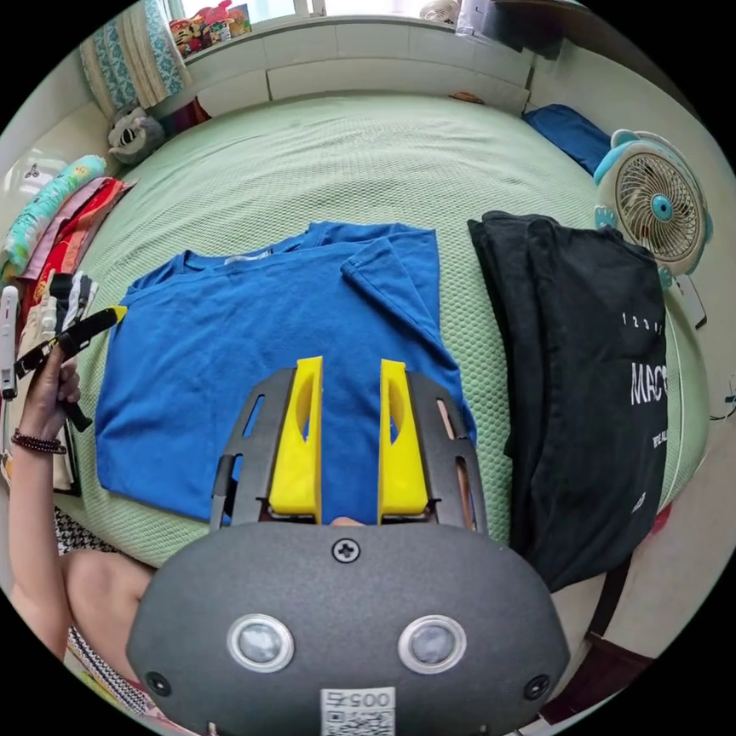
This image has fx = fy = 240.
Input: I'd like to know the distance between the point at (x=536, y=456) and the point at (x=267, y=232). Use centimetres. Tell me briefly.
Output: The estimated distance from the point at (x=267, y=232) to the point at (x=536, y=456) is 34.6 cm.
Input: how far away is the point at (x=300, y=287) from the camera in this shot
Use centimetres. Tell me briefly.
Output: Looking through the camera, the point at (x=300, y=287) is about 22.1 cm away.
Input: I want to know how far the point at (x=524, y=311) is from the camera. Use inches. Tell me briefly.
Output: From the lens, the point at (x=524, y=311) is about 5.9 in away.
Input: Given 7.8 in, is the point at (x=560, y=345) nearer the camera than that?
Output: yes
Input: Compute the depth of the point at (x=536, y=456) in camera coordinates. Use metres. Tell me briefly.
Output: Looking through the camera, the point at (x=536, y=456) is about 0.122 m away.
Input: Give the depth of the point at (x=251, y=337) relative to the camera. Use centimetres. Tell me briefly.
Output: Along the camera's viewing axis, the point at (x=251, y=337) is 20.8 cm out.
